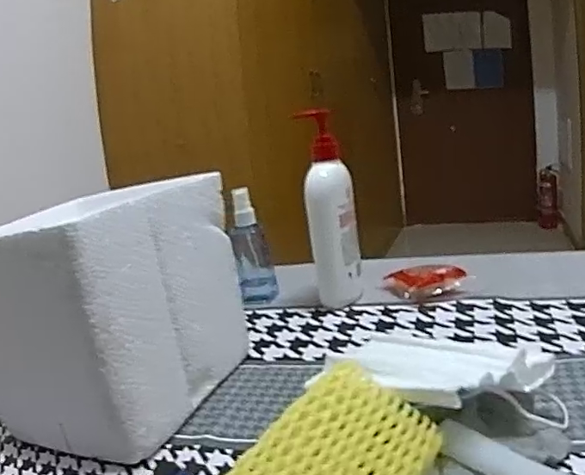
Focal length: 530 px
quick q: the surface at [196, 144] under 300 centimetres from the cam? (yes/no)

Yes

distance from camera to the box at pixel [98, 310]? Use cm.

29.8 centimetres

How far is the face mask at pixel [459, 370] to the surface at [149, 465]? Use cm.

21.3 centimetres

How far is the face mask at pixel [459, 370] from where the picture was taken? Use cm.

25.8 centimetres

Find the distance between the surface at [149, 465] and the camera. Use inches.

12.7 inches

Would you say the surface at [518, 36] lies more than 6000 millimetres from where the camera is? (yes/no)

No

